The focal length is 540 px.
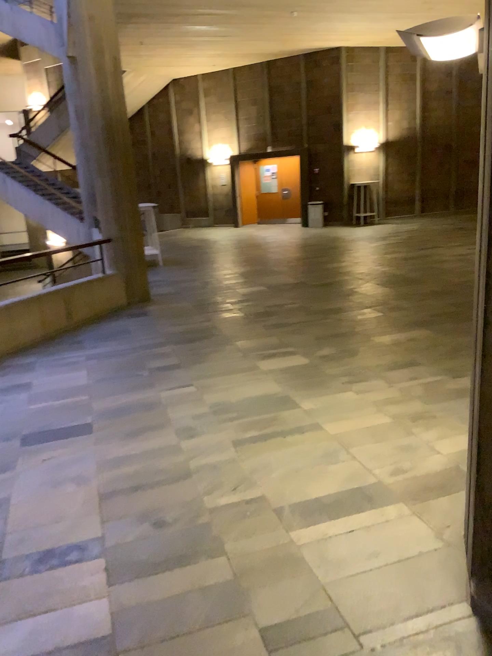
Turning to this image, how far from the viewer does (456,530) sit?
241 centimetres

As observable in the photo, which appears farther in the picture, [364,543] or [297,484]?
[297,484]

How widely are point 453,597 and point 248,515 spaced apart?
0.97m

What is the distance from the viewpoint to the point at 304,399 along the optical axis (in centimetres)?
393

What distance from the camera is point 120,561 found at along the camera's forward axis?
7.75 feet

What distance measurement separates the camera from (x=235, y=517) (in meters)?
2.62

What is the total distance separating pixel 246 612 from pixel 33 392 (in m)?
2.99

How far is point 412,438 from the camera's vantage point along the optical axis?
3.25m

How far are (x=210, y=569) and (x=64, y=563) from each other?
0.65 metres

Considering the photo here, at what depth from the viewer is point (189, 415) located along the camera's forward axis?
3.79 m

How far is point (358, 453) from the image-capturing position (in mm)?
3127

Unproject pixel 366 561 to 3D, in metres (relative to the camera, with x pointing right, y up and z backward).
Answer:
(0.50, -1.00, -2.26)

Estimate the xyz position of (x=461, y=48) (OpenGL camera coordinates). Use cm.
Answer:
(112, 141, -282)

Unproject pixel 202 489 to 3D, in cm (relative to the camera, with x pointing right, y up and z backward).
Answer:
(-22, -89, -287)

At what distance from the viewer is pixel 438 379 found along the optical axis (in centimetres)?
412

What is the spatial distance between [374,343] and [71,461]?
9.42 ft

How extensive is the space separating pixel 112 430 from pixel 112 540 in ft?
3.93

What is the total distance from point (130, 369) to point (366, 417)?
86.5 inches

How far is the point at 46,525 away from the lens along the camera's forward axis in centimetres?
265
